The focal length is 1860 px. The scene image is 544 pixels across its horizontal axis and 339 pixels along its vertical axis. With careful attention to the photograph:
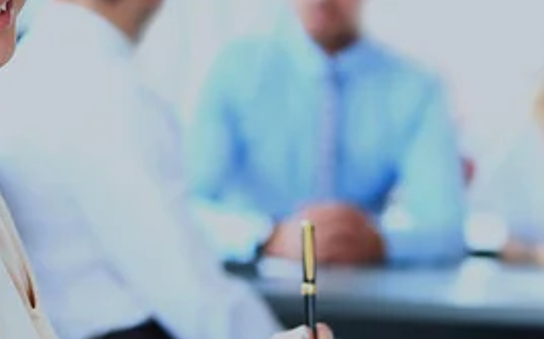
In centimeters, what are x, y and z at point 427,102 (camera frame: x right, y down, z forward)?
(40, -17, 480)

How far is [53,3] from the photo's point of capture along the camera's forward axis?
3468 millimetres

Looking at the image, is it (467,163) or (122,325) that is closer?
(122,325)

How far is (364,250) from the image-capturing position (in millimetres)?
4391

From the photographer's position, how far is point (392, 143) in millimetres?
4830

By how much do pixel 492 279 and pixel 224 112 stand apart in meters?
0.94

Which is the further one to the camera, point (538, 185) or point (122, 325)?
point (538, 185)

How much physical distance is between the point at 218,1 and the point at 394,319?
227 centimetres

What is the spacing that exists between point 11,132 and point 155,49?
2.78 meters

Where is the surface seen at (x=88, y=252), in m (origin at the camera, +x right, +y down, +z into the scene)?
(-0.32, 0.14, 3.20)

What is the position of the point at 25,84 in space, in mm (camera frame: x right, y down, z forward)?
(-433, -149, 3255)

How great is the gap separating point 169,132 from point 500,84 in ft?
11.2

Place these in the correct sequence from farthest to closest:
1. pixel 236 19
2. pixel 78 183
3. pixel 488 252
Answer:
pixel 236 19 → pixel 488 252 → pixel 78 183

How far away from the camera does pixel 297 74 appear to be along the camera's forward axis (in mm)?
4896

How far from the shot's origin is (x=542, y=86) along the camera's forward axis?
4822 mm

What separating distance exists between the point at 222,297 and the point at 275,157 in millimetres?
1692

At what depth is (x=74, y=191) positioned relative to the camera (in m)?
3.18

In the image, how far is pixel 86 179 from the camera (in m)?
3.17

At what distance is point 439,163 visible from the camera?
4.69 meters

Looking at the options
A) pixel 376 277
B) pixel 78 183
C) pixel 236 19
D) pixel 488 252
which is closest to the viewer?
pixel 78 183

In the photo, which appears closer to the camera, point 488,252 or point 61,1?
point 61,1

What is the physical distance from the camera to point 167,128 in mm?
3320

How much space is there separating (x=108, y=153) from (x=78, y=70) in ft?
0.63
